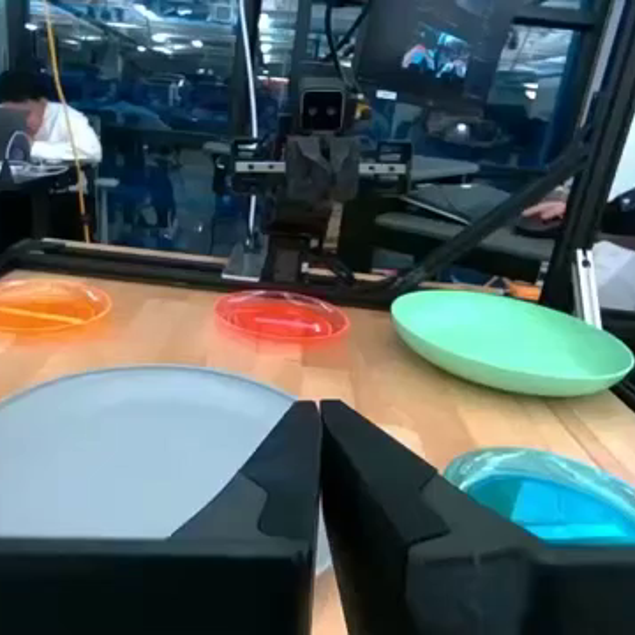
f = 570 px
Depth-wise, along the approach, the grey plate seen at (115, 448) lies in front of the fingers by 243 millimetres.
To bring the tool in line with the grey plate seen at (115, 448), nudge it left.
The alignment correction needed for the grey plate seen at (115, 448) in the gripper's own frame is 111 millimetres to the left and 160 millimetres down.
